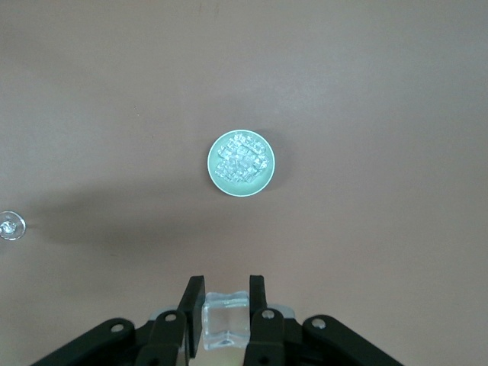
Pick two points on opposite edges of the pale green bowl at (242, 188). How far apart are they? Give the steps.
Actual size ≈ 13.6 cm
Edges: (207, 163), (274, 163)
Apparent size = 274 − 207 = 67 px
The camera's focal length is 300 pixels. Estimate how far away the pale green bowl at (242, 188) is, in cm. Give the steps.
Distance = focal length × actual size / apparent size = 300 × 13.6 / 67 = 60.9 cm
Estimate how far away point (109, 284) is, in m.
0.703
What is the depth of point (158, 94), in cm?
61.9
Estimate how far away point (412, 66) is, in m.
0.598
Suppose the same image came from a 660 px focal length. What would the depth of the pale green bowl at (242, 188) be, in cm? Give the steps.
Distance = focal length × actual size / apparent size = 660 × 13.6 / 67 = 134.0 cm
